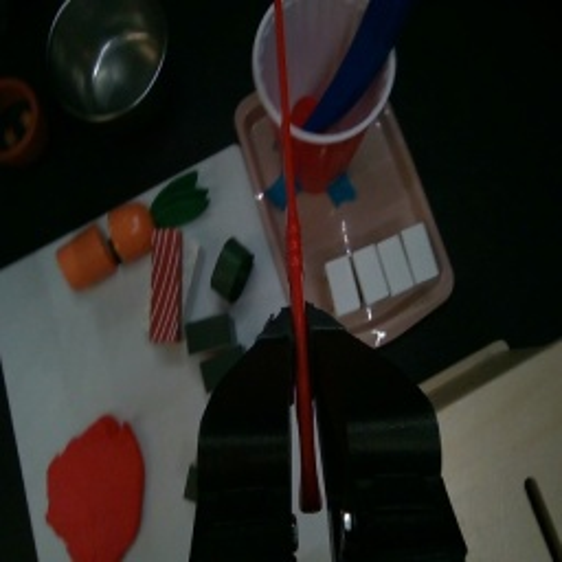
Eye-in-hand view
[request] Find a bowl. Give the pixel, then the depth in millimetres.
[reply] 106,55, 351 millimeters
[request] Depth estimate for the surface at 150,178, please.
[reply] 339 millimeters.
